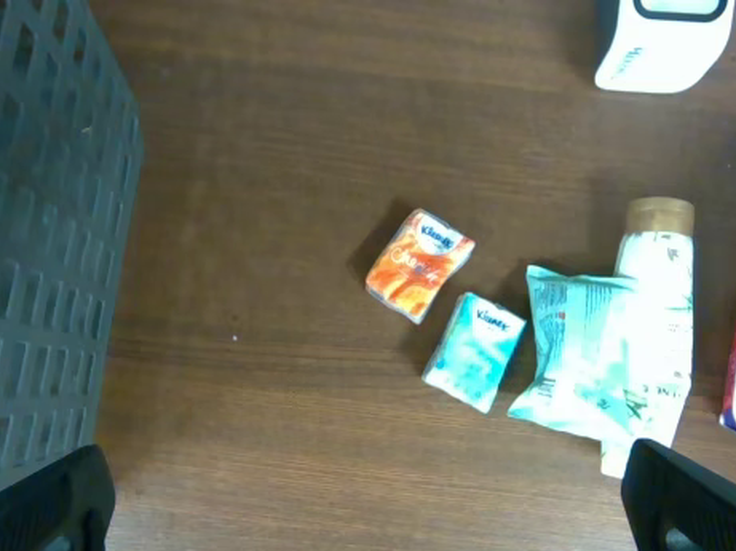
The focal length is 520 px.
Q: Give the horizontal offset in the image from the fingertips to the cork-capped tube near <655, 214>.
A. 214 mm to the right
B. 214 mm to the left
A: A.
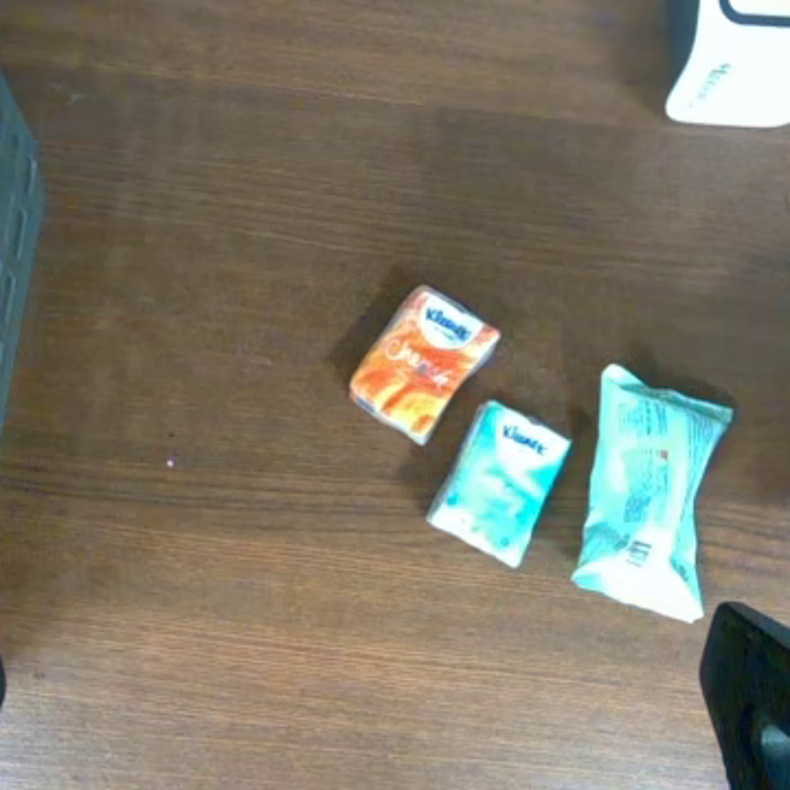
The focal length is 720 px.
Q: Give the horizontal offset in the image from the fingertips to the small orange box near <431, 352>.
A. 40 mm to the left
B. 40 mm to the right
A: B.
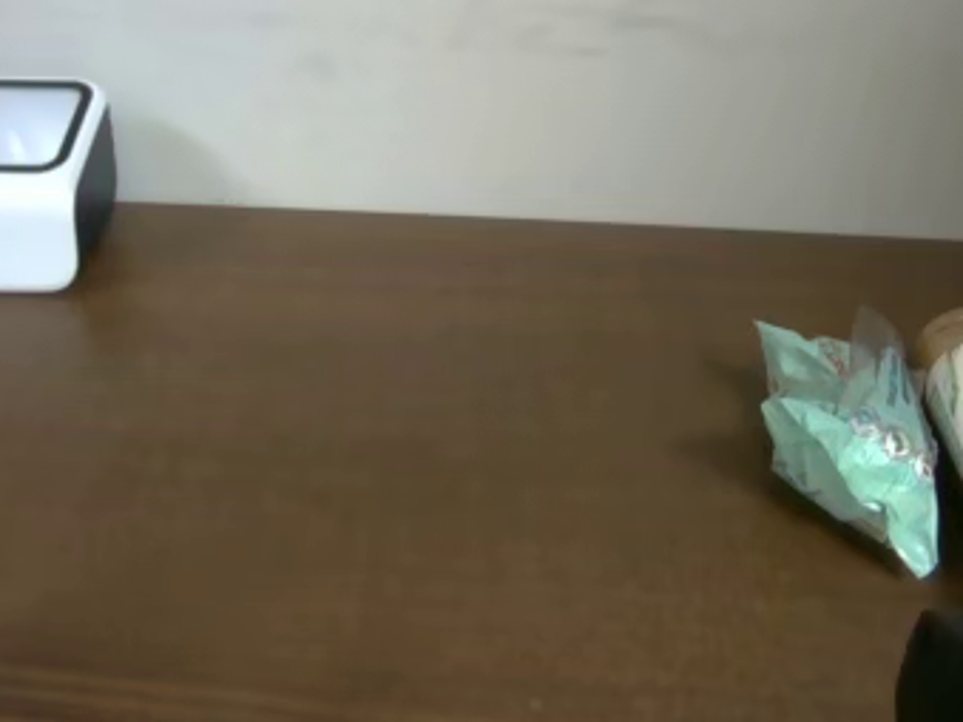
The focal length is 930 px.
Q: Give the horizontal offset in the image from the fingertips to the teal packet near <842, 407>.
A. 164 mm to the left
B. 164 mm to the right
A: B.
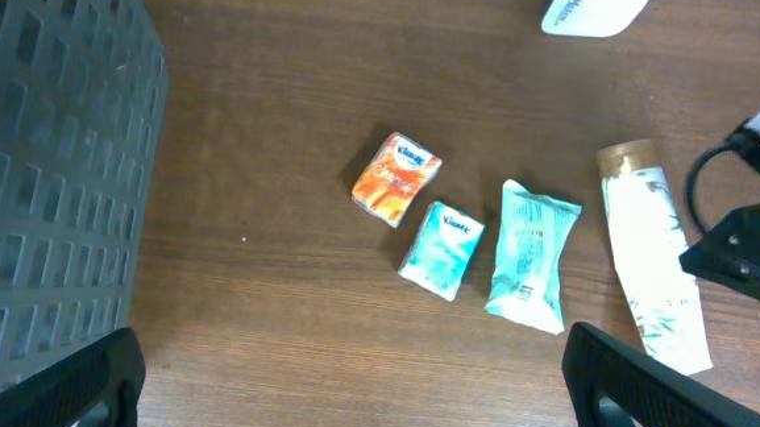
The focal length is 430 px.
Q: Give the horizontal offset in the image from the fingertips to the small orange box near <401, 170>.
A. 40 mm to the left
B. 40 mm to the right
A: B.
